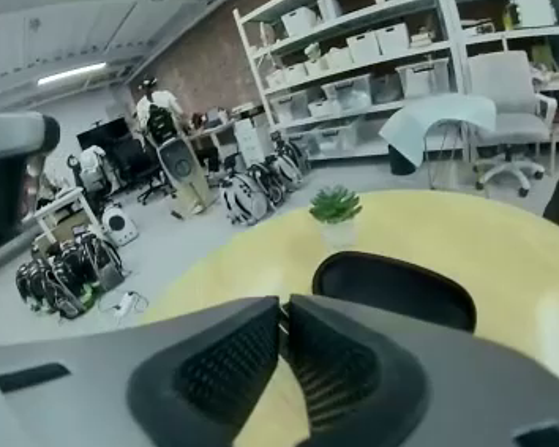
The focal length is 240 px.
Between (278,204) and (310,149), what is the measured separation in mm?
768

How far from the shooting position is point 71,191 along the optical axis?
213.8 cm

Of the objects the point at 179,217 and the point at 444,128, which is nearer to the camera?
the point at 444,128

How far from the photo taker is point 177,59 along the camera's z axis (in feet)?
11.511

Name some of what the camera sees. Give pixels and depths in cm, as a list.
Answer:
- case [395, 288]: 22.6 cm

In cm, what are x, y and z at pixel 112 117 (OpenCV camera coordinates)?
(-400.3, -235.6, 460.5)

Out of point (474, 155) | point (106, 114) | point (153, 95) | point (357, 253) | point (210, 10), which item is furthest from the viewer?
point (106, 114)

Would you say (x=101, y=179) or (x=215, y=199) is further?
(x=101, y=179)

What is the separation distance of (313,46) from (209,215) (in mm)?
1988

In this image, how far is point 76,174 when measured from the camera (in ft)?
8.363

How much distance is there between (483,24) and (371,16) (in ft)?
3.112

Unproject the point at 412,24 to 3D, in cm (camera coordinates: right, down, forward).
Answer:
(132.5, -187.9, 162.0)

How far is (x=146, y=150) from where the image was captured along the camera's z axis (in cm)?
381.5

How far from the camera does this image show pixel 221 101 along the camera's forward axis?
353.5 centimetres

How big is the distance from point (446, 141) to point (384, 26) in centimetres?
130.5

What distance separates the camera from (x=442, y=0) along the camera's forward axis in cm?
104.2

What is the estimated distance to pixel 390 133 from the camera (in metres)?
1.286

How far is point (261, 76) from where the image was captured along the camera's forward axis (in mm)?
2474
